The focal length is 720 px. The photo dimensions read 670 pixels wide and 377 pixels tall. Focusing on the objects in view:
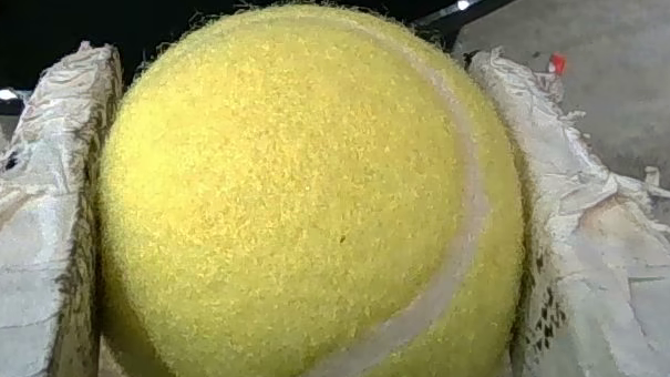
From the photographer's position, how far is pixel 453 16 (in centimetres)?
40.3

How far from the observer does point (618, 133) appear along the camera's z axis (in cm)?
88.4

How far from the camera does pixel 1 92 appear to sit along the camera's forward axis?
1.198ft

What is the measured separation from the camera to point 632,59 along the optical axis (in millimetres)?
946

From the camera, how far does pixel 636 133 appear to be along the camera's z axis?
884mm

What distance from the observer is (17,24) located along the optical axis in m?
0.394

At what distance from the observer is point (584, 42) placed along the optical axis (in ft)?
3.147

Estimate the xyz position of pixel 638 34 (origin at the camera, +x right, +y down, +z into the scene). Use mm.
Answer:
(387, -201, 966)

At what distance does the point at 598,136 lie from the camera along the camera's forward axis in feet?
2.906

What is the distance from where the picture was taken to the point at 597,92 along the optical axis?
918 millimetres
